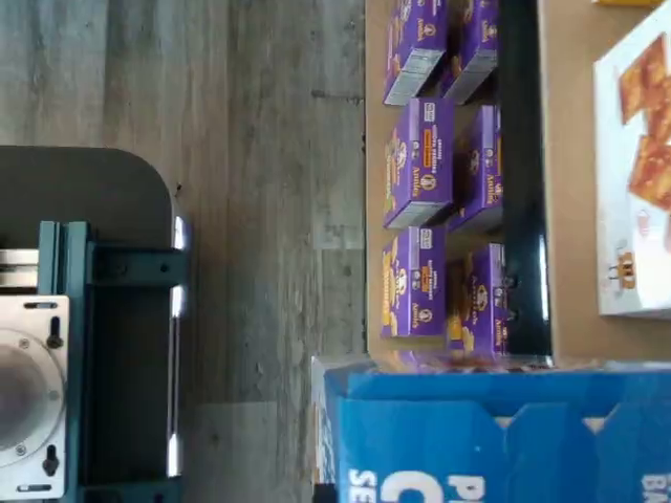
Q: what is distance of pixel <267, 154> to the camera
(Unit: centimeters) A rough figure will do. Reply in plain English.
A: Pixel <267, 154> lies at roughly 105 centimeters from the camera.
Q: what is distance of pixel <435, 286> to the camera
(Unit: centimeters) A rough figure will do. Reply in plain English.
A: Pixel <435, 286> lies at roughly 78 centimeters from the camera.
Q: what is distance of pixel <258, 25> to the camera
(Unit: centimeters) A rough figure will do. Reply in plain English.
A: Pixel <258, 25> lies at roughly 108 centimeters from the camera.
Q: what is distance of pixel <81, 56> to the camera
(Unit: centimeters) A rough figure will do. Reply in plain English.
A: Pixel <81, 56> lies at roughly 103 centimeters from the camera.
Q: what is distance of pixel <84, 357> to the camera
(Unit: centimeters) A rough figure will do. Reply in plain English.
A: Pixel <84, 357> lies at roughly 62 centimeters from the camera.
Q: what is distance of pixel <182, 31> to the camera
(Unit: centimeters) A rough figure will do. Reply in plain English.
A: Pixel <182, 31> lies at roughly 106 centimeters from the camera.
